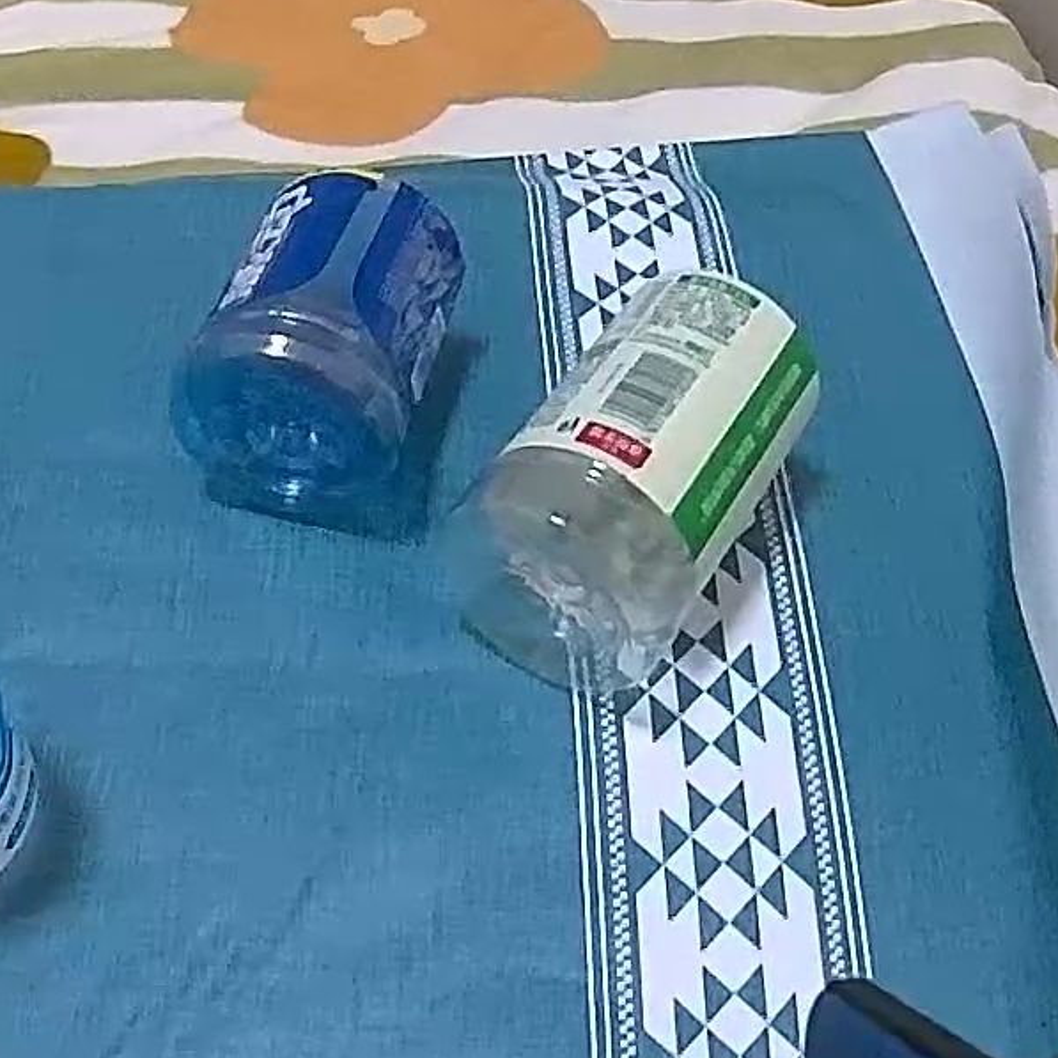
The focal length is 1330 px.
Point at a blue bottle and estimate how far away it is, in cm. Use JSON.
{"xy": [298, 392], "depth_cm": 34.1}
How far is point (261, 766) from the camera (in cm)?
34.1
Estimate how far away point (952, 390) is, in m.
0.400
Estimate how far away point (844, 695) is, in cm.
34.5
